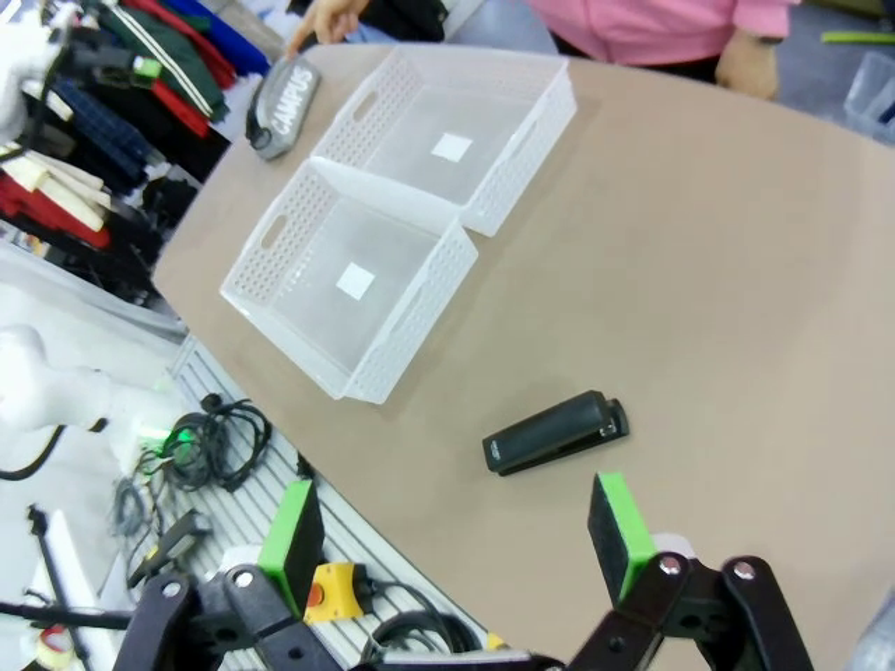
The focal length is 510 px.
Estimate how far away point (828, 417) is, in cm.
32.2
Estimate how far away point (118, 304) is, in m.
2.106
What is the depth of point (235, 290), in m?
0.632
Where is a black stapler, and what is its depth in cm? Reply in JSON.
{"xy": [554, 432], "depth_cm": 38.4}
